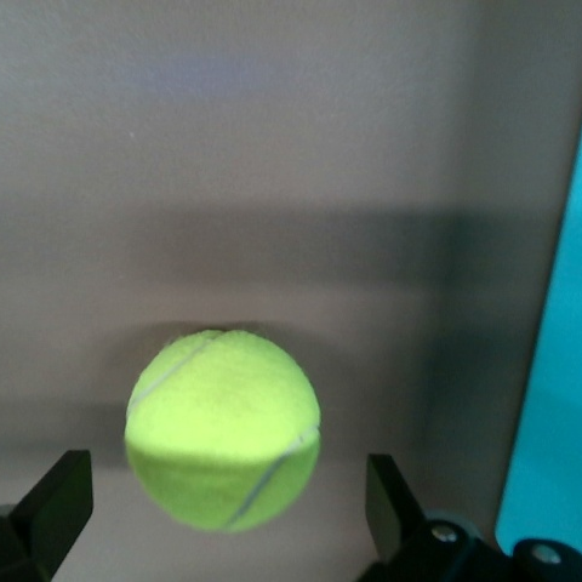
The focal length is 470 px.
Question: What do the fingertips have to move, sideways, up/down and forward/back, to reach the tennis ball at (224, 428)? Answer in inches. Reply in plain English.
Answer: 0.1 in to the left, 0.7 in up and 0.6 in back, gripper frame.

